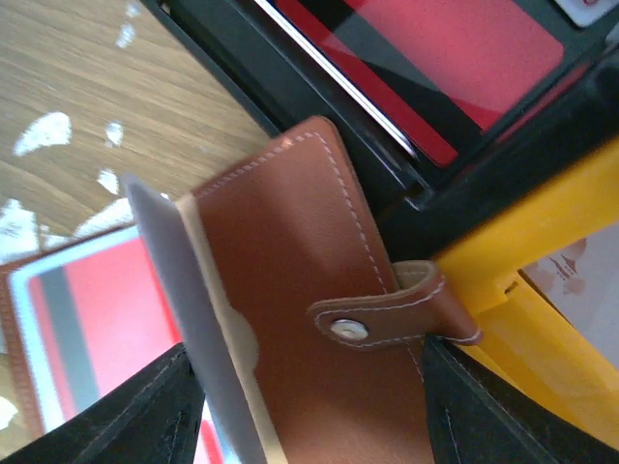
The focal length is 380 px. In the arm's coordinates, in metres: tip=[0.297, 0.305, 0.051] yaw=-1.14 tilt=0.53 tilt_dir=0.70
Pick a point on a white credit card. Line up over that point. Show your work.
White credit card: at (578, 14)
Where the gripper would land: (317, 355)
Offset right in the picture ≈ 0.083 m
Offset up in the picture ≈ 0.105 m
Picture right, in the arm's axes = (cos(yaw), sin(yaw)) = (cos(-1.14), sin(-1.14)) = (0.418, -0.909)
Picture up, in the arm's axes = (-sin(yaw), cos(yaw)) = (0.909, 0.418)
Move = offset right × picture right + offset up × picture up = 0.083 × (0.418, -0.909) + 0.105 × (0.909, 0.418) = (0.130, -0.032) m
New position = tip + move = (0.297, 0.305) + (0.130, -0.032) = (0.427, 0.273) m
Length of the move = √(0.130² + (-0.032)²) = 0.134 m
Already lined up (within 0.02 m)? 0.134 ≥ 0.02, so no
